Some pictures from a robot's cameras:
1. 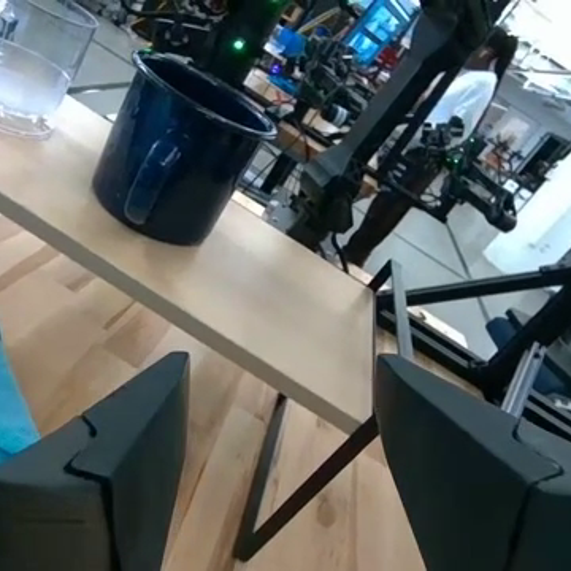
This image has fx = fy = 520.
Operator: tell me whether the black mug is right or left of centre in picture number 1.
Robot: left
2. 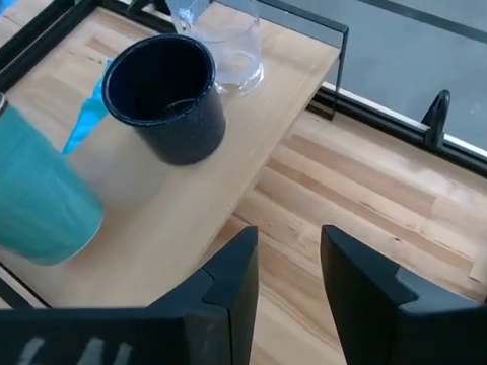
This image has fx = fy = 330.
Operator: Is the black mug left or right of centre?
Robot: left
